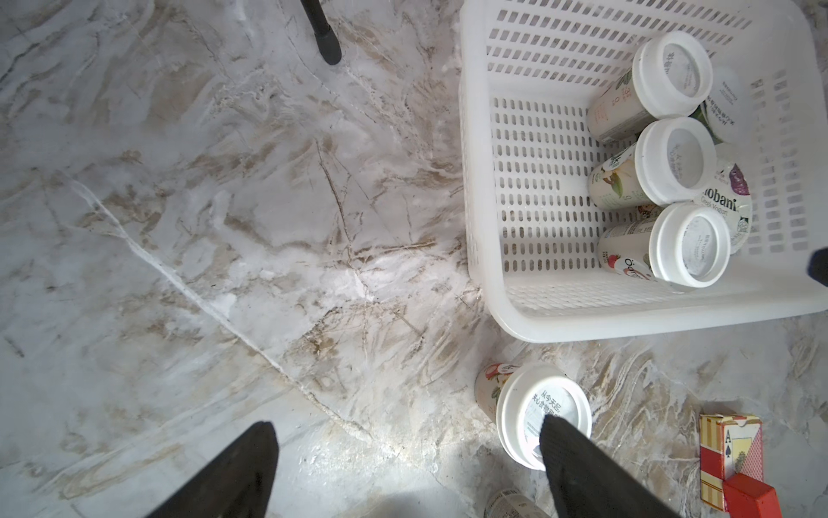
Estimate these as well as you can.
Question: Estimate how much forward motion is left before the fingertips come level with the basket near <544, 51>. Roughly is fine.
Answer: roughly 0.25 meters

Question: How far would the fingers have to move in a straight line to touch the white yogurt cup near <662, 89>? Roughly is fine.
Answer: roughly 0.31 meters

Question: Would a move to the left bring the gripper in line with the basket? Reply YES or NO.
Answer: NO

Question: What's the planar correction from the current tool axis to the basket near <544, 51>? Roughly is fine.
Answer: 0.12 meters to the right, then 0.13 meters up

